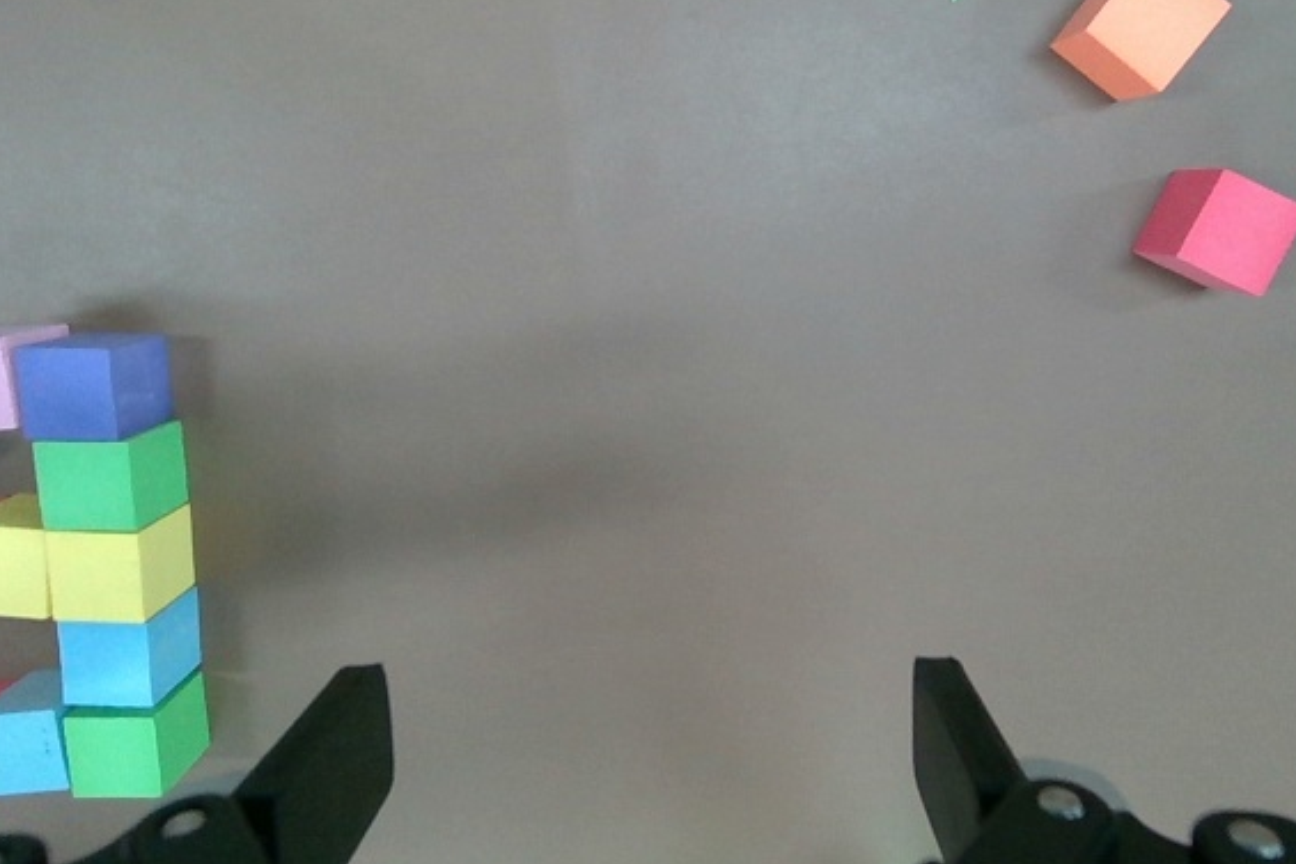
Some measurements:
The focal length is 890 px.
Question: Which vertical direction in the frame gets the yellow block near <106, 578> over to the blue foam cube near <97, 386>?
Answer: Up

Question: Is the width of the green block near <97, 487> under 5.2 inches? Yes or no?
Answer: Yes

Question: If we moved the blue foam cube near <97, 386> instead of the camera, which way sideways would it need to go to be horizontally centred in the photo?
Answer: Right

